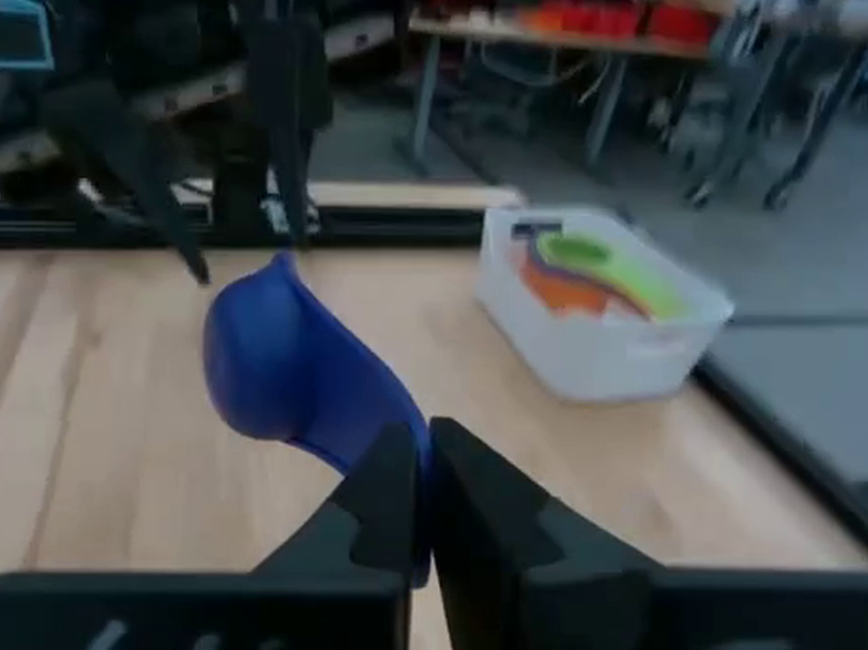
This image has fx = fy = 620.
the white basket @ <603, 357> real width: 20 centimeters
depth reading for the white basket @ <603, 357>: 44 centimeters
